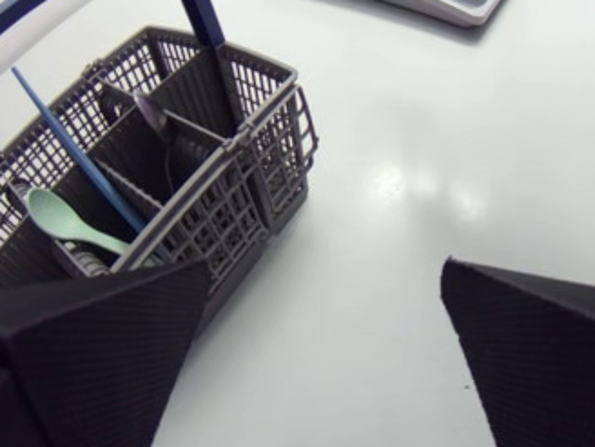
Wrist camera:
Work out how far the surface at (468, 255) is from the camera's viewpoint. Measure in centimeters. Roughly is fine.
About 28 centimeters

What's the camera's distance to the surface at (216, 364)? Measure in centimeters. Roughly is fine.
About 26 centimeters

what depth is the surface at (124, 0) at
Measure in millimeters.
About 558 millimeters

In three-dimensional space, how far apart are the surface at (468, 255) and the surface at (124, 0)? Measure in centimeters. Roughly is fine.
About 63 centimeters

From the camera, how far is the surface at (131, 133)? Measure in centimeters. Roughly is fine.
About 24 centimeters

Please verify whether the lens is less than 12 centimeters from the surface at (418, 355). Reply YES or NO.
NO

